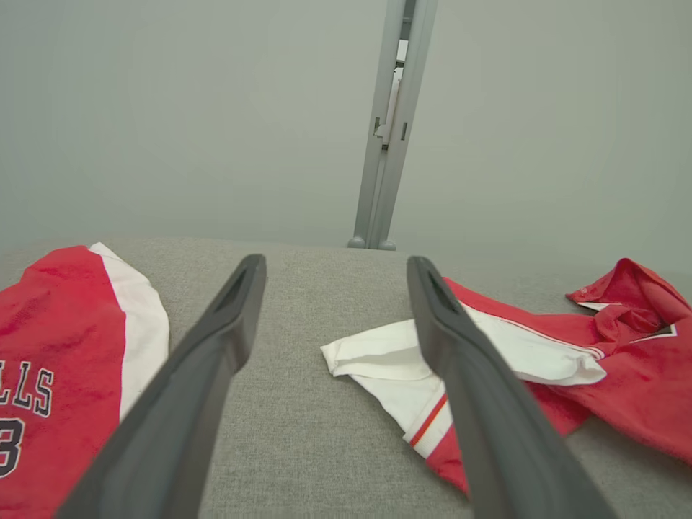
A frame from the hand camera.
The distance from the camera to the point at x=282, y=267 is 41 centimetres.
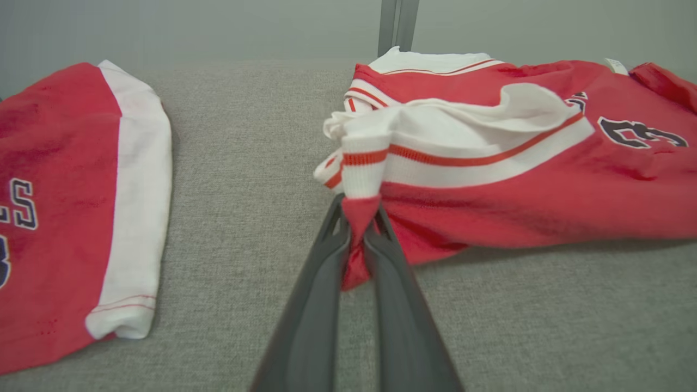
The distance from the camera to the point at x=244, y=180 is 18 centimetres.
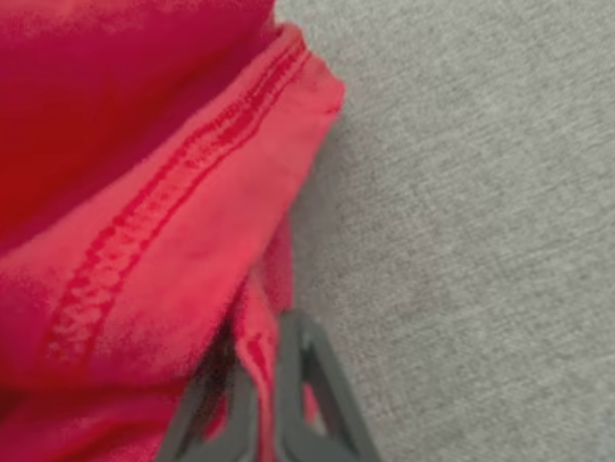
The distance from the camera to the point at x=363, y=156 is 18 centimetres.
